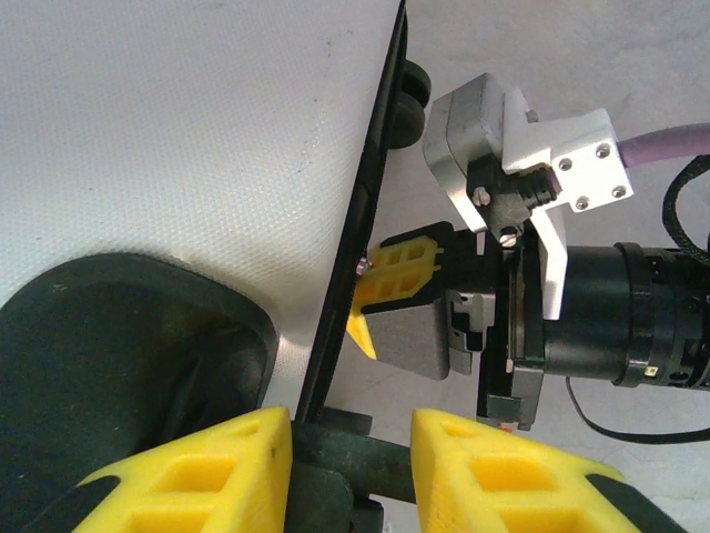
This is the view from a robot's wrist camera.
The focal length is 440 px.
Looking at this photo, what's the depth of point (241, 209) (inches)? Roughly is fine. 4 in from the camera.
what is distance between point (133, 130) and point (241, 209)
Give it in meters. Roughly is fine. About 0.03 m apart.
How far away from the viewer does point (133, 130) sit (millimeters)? I'd estimate 98 mm.
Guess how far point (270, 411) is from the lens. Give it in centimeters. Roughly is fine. That's 9 cm.
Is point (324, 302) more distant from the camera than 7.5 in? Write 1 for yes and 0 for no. 0
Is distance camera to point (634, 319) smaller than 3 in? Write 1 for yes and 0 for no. 0
